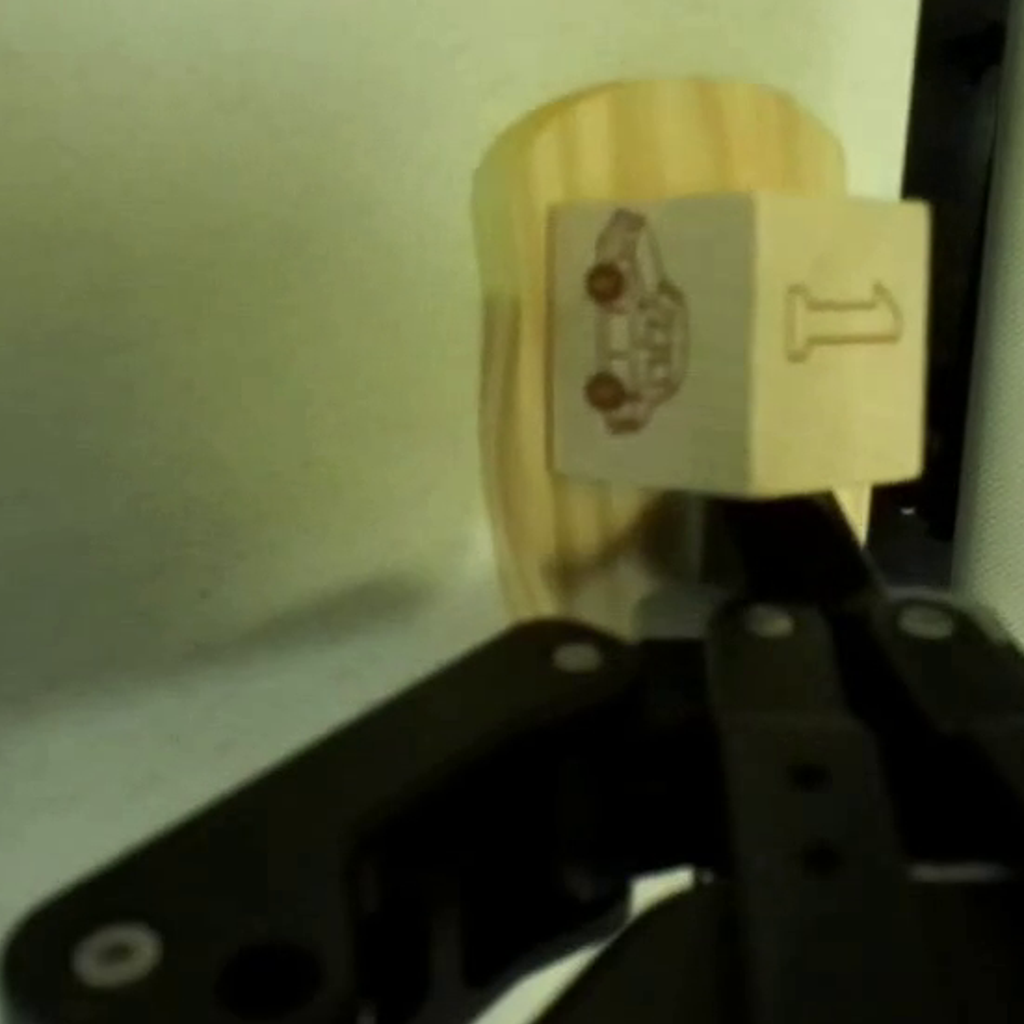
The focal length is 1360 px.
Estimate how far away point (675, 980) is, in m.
0.085
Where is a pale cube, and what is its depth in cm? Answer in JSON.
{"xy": [692, 344], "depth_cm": 14.5}
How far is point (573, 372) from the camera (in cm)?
15.9
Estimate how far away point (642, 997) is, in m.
0.085
